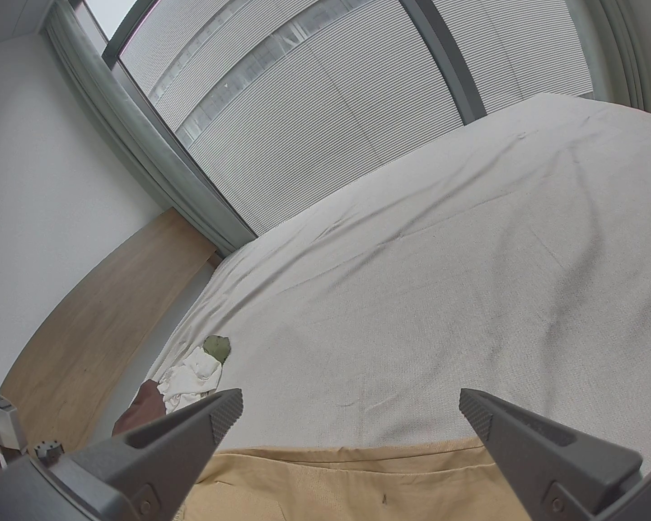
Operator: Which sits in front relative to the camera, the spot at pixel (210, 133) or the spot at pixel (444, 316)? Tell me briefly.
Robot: The spot at pixel (444, 316).
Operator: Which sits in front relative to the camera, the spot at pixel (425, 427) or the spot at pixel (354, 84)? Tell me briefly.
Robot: The spot at pixel (425, 427).
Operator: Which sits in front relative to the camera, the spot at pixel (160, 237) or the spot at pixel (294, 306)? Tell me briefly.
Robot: The spot at pixel (294, 306).
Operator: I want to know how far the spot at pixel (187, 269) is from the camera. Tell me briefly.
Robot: It's 122.5 cm away.
